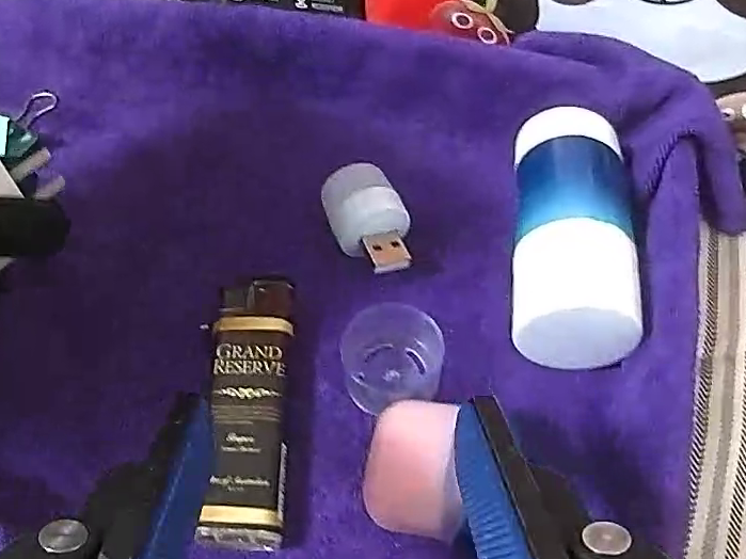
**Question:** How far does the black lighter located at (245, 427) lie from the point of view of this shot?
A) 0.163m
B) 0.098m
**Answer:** A

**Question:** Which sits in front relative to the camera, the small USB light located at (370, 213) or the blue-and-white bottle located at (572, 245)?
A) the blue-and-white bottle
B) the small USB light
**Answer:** A

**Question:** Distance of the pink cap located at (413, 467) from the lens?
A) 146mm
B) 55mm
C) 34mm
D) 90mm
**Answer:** A

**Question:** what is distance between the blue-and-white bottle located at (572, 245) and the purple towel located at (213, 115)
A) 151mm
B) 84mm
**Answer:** A

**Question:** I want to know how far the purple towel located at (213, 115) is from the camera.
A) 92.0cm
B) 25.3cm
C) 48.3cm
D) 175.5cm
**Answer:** B

